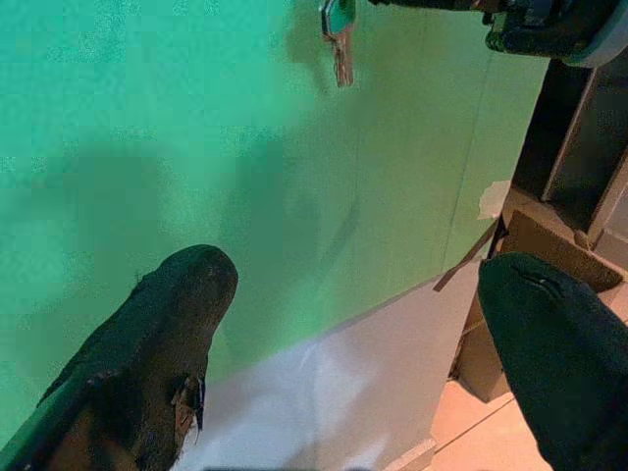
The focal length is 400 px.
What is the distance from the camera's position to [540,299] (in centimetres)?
7.9

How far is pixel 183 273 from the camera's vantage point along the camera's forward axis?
0.081 metres

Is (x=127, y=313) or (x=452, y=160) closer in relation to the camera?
(x=127, y=313)

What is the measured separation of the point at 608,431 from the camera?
0.064 m

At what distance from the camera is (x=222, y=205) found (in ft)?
0.826

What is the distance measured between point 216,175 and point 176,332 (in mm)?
179

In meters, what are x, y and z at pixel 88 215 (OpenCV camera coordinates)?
(-0.122, -0.010, 0.211)

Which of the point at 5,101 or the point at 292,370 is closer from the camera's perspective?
the point at 5,101

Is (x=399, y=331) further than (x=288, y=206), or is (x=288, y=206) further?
(x=399, y=331)

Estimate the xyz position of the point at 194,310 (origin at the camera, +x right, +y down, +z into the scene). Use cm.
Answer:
(-2.4, 1.5, 7.8)

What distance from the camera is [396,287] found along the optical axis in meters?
0.421

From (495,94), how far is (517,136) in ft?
0.253

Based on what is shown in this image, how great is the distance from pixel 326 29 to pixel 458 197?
0.235 metres

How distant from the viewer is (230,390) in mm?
369

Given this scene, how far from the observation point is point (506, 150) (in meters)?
0.391

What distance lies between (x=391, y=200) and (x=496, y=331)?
0.250 metres

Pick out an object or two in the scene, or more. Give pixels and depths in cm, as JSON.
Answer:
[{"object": "small silver keys", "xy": [339, 39], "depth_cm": 21.5}]

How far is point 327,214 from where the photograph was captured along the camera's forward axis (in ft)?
1.001
